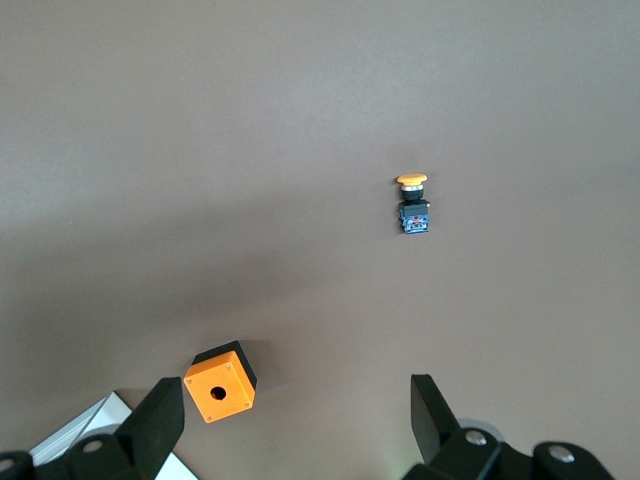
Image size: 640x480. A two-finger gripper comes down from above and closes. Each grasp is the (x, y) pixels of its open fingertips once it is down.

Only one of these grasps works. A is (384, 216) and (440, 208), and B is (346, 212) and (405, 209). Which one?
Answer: A

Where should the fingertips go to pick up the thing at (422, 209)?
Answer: [[391, 205], [433, 200]]

